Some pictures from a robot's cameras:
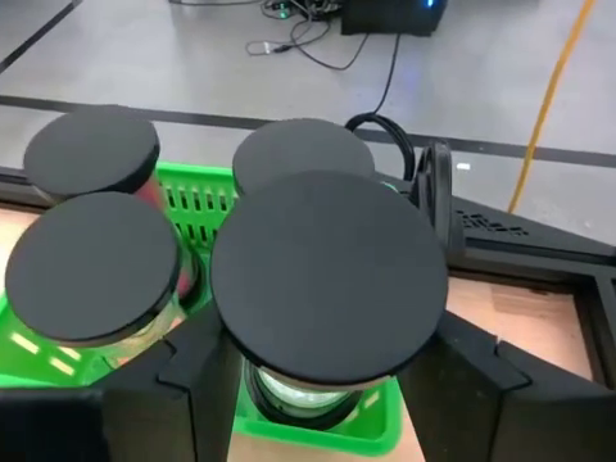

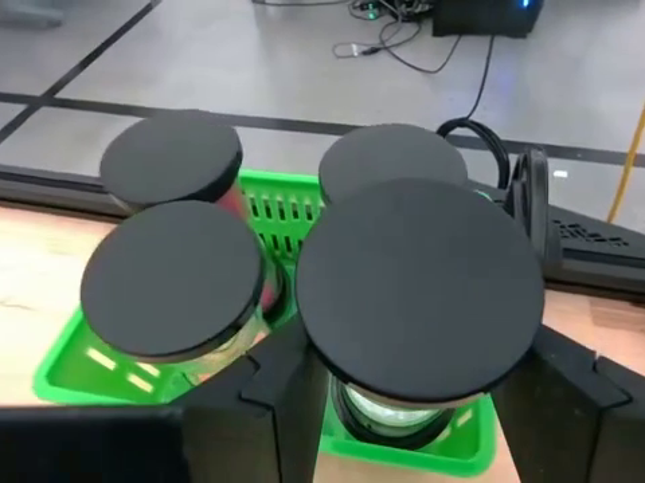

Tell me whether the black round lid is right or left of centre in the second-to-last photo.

Left

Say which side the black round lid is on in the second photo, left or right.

Left

